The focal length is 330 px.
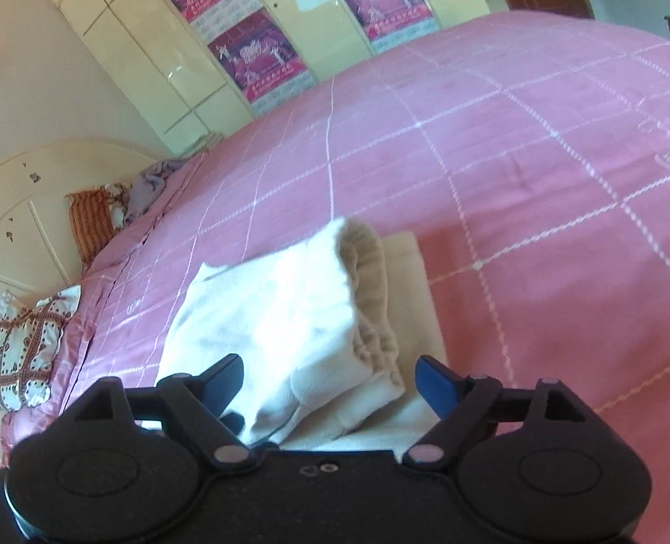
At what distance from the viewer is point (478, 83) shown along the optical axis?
46.4 cm

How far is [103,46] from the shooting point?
1288 mm

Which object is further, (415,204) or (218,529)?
(415,204)

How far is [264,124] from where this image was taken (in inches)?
43.80

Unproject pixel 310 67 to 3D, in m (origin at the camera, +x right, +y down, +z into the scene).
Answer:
(-0.132, -1.135, 1.569)

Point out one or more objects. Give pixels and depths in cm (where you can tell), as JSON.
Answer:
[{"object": "pants", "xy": [276, 331]}, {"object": "pink checked bedspread", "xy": [515, 159], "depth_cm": 31.4}, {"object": "patterned cloth", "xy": [24, 340]}, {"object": "orange pillow", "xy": [88, 221], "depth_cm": 103.4}]

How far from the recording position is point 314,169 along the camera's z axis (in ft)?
1.758

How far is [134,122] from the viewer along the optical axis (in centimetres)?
160.2

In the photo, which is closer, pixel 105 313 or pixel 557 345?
pixel 557 345

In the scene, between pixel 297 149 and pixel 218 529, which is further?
pixel 297 149

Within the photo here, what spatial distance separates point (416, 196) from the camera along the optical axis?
0.361 metres

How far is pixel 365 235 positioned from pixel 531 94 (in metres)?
0.386

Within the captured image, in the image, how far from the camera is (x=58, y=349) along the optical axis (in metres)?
0.653

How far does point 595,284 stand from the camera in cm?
18.3

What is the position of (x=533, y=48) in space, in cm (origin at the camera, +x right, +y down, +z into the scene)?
(41.3, -47.2, 47.2)

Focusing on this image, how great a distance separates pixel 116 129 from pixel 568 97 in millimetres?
2032

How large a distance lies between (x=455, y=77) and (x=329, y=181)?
13.25 inches

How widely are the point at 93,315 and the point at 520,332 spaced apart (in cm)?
97.8
